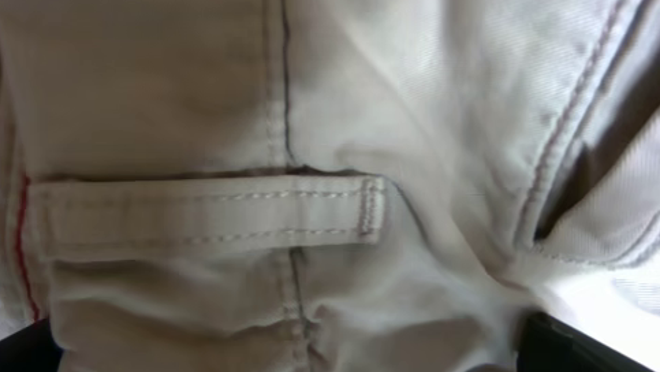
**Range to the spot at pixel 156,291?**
8.2 cm

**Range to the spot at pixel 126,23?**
7.1 cm

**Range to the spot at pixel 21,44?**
7.0 cm

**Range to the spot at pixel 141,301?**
8.2 cm

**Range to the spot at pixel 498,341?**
9.8 cm

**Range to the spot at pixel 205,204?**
7.7 cm

